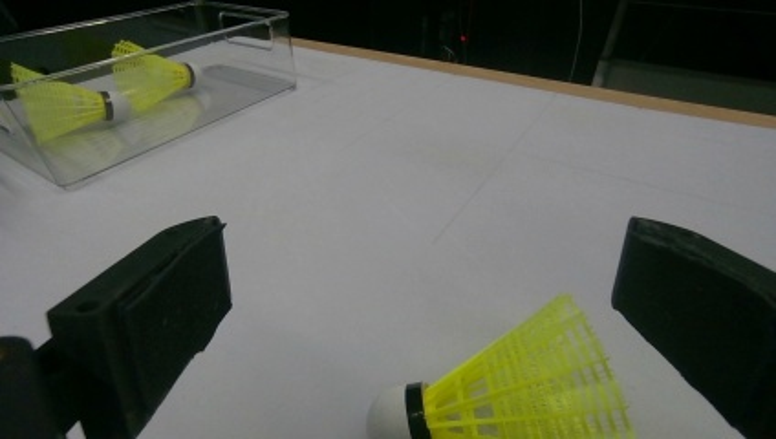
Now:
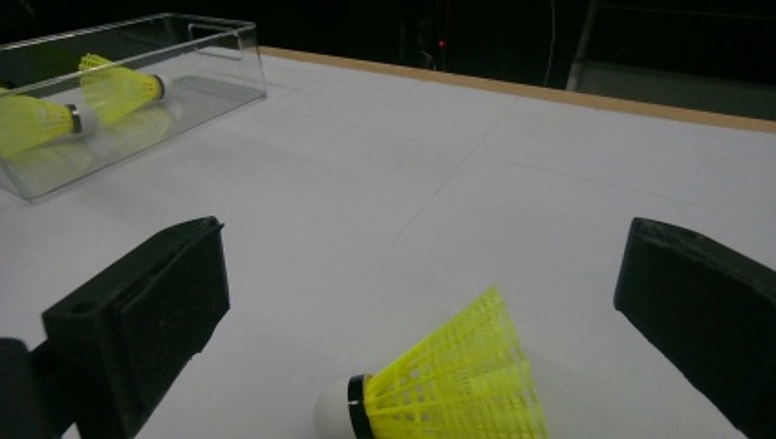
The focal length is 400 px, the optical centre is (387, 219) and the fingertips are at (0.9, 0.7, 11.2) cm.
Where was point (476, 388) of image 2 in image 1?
[555, 406]
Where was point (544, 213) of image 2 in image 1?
[590, 215]
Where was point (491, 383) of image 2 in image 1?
[573, 402]
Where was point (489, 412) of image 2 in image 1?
[571, 433]
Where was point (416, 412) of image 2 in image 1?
[484, 427]
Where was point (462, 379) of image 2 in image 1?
[538, 396]
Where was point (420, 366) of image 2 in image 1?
[486, 378]
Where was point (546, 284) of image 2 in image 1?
[599, 291]
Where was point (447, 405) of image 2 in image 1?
[522, 422]
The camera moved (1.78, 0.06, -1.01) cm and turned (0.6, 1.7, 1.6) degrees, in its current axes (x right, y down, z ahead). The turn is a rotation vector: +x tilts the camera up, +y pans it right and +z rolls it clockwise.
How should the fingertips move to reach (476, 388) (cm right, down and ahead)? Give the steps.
In image 1: (555, 406)
Lens distortion: small
With the camera's turn undone = (555, 406) rotated by (-0.6, -1.7, -1.6) degrees = (547, 404)
Parallax in x = 547 - 476 = 71 px
Pixels from centre = 547 - 387 = 160 px
Depth = (focal length * move right - pixels from centre * move ahead) / parallax = (400 * 1.78 - 160 * (-1.01)) / 71 = (712 - (-161.6)) / 71 = 873.6 / 71 = 12.3 cm
Right of the camera = (x - centre x) * depth / focal length = (476 - 387) * 12.3 / 400 = 2.7 cm
Down from the camera = (y - centre y) * depth / focal length = (388 - 219) * 12.3 / 400 = 5.2 cm
From the fingertips = (right, down, depth) - fingertips = (2.7, 5.2, 12.3) - (0.9, 0.7, 11.2) = (1.8, 4.5, 1.1) cm
Would closing now pinch that exact spot? no
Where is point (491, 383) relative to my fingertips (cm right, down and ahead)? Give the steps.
In image 1: (573, 402)
Lens distortion: small
With the camera's turn undone = (573, 402) rotated by (-0.6, -1.7, -1.6) degrees = (565, 400)
Parallax in x = 565 - 491 = 74 px
Pixels from centre = 565 - 387 = 178 px
Depth = (focal length * move right - pixels from centre * move ahead) / parallax = (400 * 1.78 - 178 * (-1.01)) / 74 = (712 - (-179.78)) / 74 = 891.78 / 74 = 12.1 cm
Right of the camera = (x - centre x) * depth / focal length = (491 - 387) * 12.1 / 400 = 3.1 cm
Down from the camera = (y - centre y) * depth / focal length = (383 - 219) * 12.1 / 400 = 5.0 cm
From the fingertips = (right, down, depth) - fingertips = (3.1, 5.0, 12.1) - (0.9, 0.7, 11.2) = (2.2, 4.3, 0.9) cm
Would closing now pinch that exact spot? no
